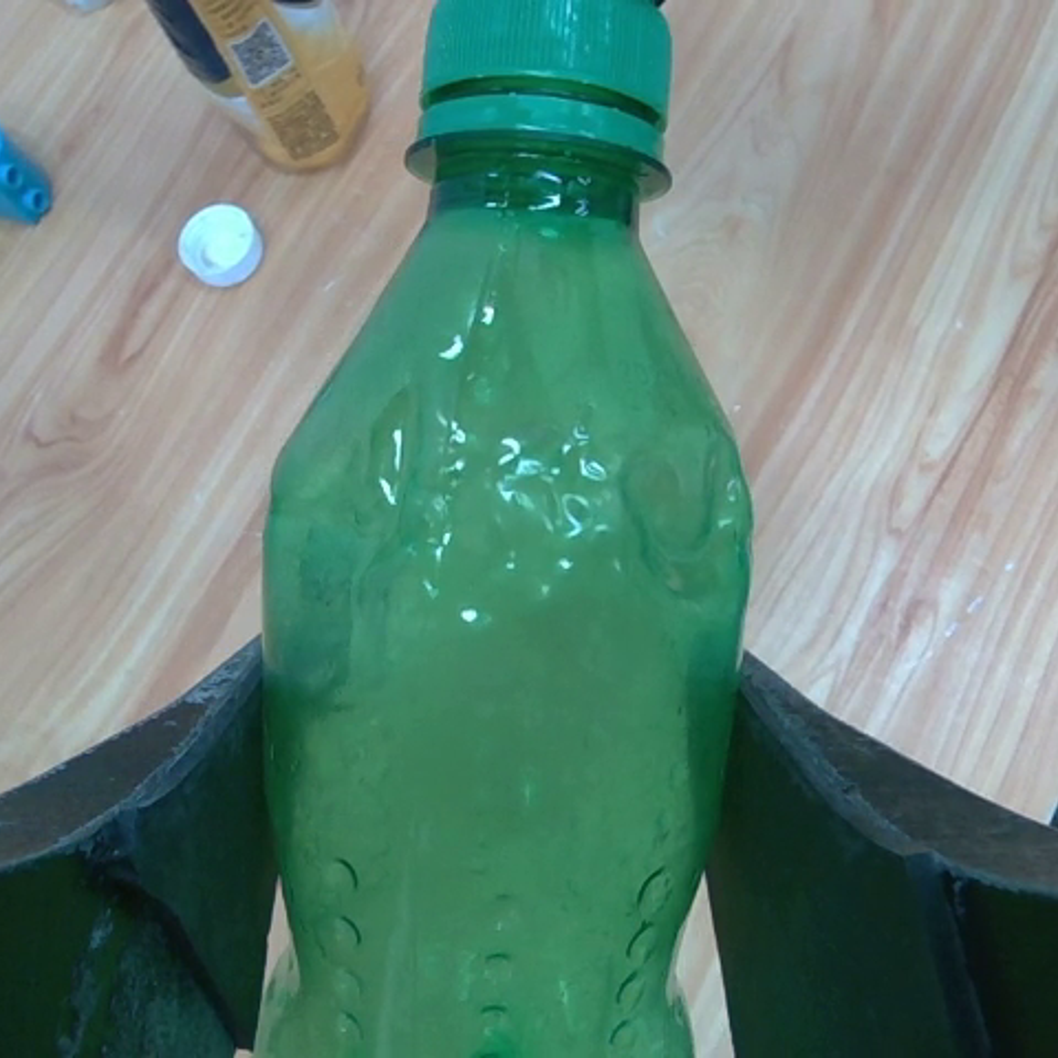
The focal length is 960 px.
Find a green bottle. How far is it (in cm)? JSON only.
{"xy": [510, 519], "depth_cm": 9.6}
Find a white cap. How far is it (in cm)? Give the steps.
Pixel: (217, 247)
Edges: (194, 273), (250, 217)
Apparent size = sqrt((250 - 194)^2 + (273 - 217)^2) = 79 px
Actual size ≈ 3.1 cm
Depth = focal length * actual size / apparent size = 960 * 3.1 / 79 = 37.7 cm
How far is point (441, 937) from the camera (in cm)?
10.1
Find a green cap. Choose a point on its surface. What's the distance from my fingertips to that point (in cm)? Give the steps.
Where the fingertips would meet: at (502, 650), depth ≈ 14.9 cm
Green cap: at (536, 65), depth ≈ 10.1 cm
Forward = object depth - fingertip depth = 10.1 - 14.9 = -4.8 cm
Right of the fingertips ≈ 0.4 cm
Down from the fingertips ≈ -6.8 cm
Total distance = sqrt(forward^2 + right^2 + down^2) = sqrt((-4.8)^2 + 0.4^2 + (-6.8)^2) = 8.3 cm
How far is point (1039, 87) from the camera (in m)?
0.337
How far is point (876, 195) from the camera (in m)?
0.336
